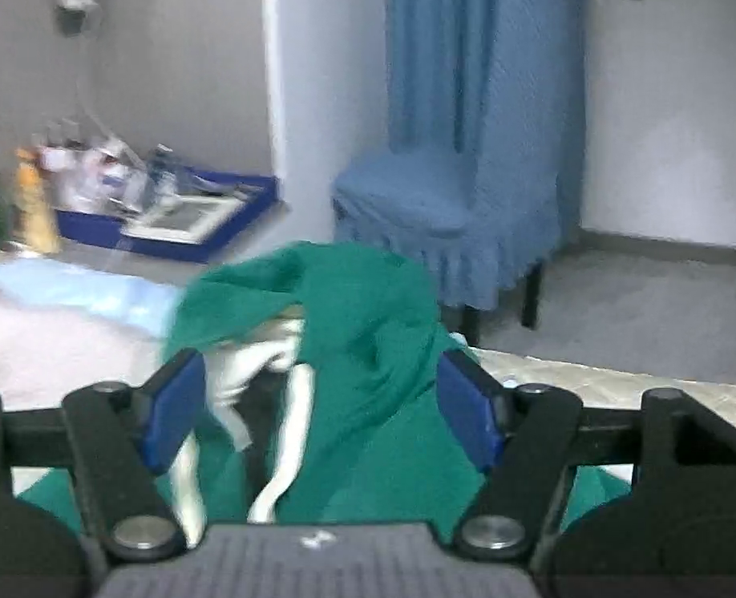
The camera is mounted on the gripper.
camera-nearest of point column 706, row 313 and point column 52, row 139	Point column 52, row 139
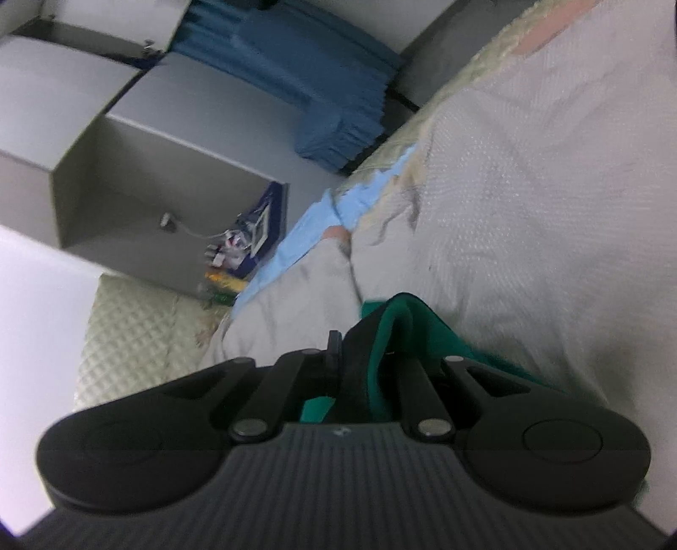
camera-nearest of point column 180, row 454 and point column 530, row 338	Point column 180, row 454
